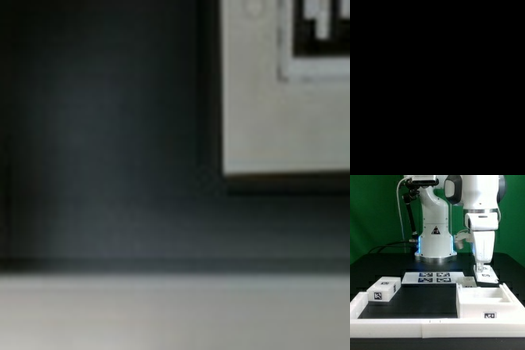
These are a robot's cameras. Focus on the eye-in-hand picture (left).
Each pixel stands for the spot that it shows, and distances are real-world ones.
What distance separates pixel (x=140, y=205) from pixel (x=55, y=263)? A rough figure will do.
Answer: 23 millimetres
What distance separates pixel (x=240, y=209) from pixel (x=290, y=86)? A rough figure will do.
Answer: 28 millimetres
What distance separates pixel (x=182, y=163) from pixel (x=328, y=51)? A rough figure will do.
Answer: 40 millimetres
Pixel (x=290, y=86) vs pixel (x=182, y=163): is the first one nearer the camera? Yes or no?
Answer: Yes
